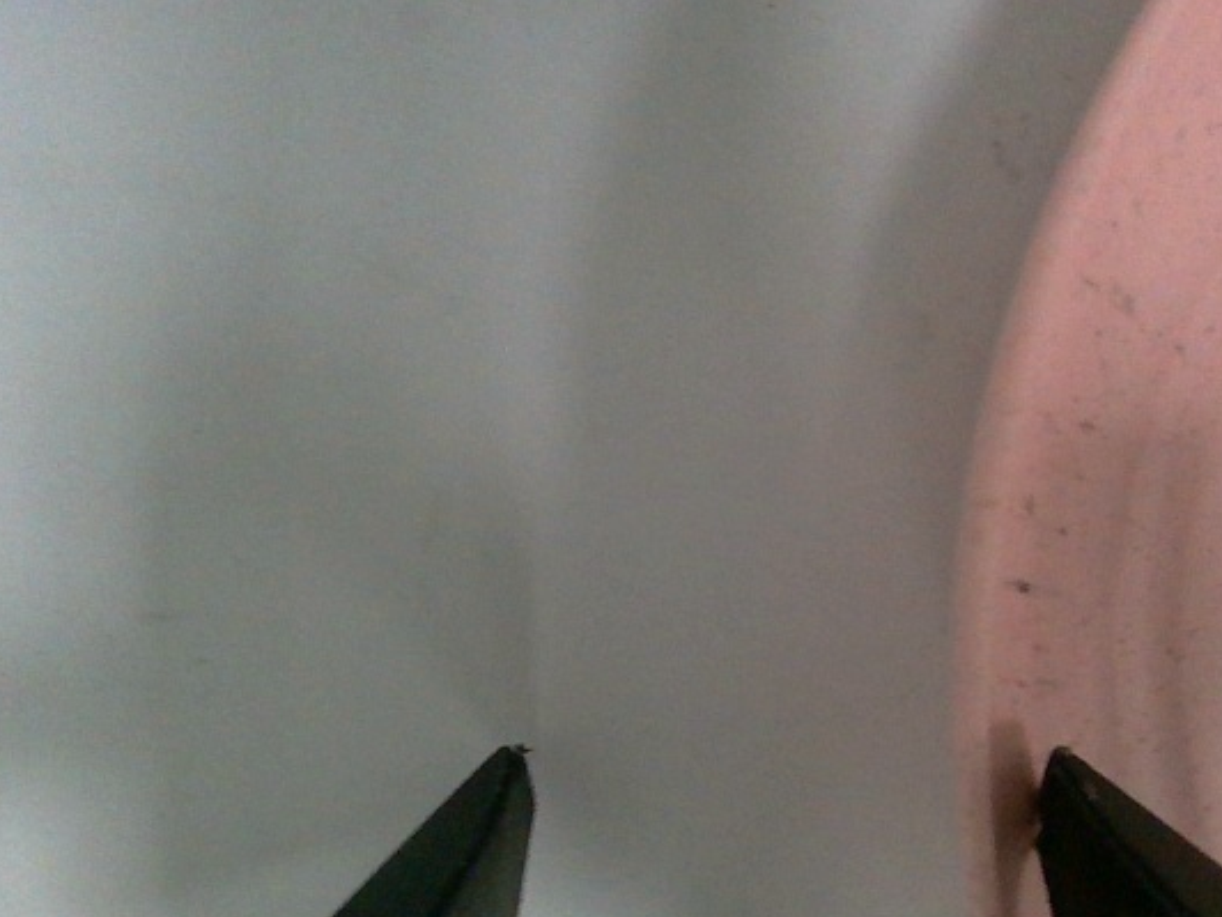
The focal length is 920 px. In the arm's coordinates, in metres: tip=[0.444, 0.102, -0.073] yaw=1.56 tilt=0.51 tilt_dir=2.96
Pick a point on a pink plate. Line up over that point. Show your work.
Pink plate: pixel (1190, 559)
Where the gripper would land: (756, 749)
Gap right in the image ~ 0.052 m
Gap up in the image ~ 0.024 m
Image right, in the arm's axes = (cos(yaw), sin(yaw)) = (cos(1.56), sin(1.56)) = (0.011, 1.000)
Image up, in the arm's axes = (-sin(yaw), cos(yaw)) = (-1.000, 0.011)
Move = gap right * image right + gap up * image up = 0.052 * (0.011, 1.000) + 0.024 * (-1.000, 0.011) = (-0.023, 0.052) m
Goal = tip + move = (0.444, 0.102) + (-0.023, 0.052) = (0.421, 0.154) m
Length of the move = sqrt((-0.023)**2 + 0.052**2) = 0.057 m
Lined up before moving (within 0.02 m)? 0.057 >= 0.02, so no
